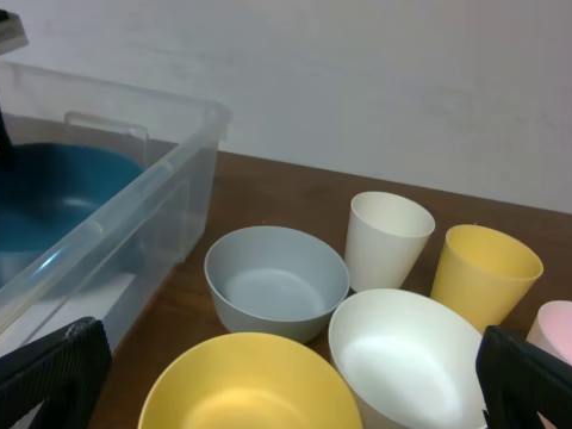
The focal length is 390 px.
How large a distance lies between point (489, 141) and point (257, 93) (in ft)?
1.15

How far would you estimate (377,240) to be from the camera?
1.075 ft

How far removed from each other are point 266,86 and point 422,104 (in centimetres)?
22.7

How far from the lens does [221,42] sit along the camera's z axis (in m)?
0.54

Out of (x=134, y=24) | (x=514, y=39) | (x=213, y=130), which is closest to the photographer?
(x=213, y=130)

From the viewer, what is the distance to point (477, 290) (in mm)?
302

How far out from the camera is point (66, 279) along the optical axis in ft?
0.56

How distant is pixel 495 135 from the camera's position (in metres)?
0.56

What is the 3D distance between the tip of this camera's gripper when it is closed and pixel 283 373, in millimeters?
178

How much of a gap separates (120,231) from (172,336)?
0.13 meters

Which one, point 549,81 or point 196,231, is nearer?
point 196,231

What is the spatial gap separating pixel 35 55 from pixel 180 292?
1.573ft

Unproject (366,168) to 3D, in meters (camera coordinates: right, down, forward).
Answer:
(0.127, -0.073, 0.613)

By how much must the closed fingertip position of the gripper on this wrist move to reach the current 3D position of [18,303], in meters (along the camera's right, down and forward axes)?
(-0.098, -0.002, 0.046)

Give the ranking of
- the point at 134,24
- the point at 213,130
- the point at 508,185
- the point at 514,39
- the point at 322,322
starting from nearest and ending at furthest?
the point at 322,322, the point at 213,130, the point at 514,39, the point at 134,24, the point at 508,185

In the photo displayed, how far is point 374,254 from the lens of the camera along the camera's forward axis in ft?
1.11

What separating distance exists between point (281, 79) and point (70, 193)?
12.65 inches

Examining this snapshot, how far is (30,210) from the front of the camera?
36.7 cm

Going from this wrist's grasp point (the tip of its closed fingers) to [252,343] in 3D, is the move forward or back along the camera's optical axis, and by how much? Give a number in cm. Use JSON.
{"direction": "forward", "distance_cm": 15.9}

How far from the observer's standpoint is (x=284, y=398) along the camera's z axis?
0.859 ft

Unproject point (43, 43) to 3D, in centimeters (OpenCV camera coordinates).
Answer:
(-35.8, -25.3, 56.6)

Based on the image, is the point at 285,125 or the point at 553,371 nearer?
the point at 553,371

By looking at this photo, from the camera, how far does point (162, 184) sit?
0.799 ft

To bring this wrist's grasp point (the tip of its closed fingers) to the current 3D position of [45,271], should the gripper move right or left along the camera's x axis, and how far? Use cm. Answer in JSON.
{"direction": "left", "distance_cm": 9.8}

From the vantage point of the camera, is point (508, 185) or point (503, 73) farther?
point (508, 185)

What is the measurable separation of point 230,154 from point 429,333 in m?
0.42

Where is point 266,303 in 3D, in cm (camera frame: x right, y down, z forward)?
(-1.8, 8.0, 34.8)
